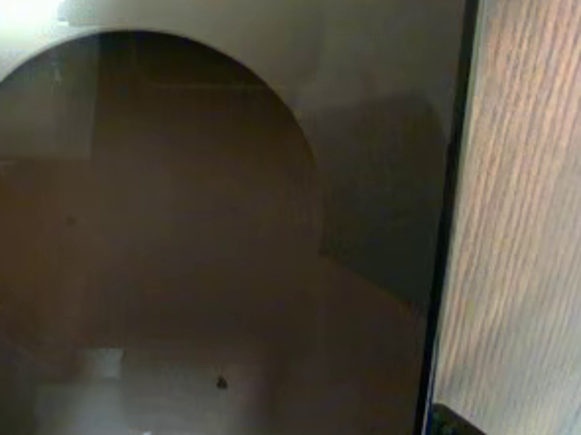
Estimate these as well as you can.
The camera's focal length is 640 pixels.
(1) Which is closer to the camera if you compare the spot at pixel (193, 211) and the spot at pixel (538, 229)?
Solution: The spot at pixel (193, 211)
(2) Which is closer to the camera if you compare the spot at pixel (495, 428) and the spot at pixel (300, 189)?
Solution: The spot at pixel (300, 189)
(3) Which is closer to the camera if you compare the spot at pixel (97, 353) and the spot at pixel (497, 264)?
Solution: The spot at pixel (97, 353)
(4) how far away is the spot at pixel (282, 217) from the camera in this shot
Answer in inches. A rough figure will do. Spell it out.
Solution: Three inches
(5) I'd like to know the distance between the spot at pixel (495, 428) and the spot at pixel (282, 217). Answer in inches. A rough figure will do. Spell it out.
Solution: Sixteen inches
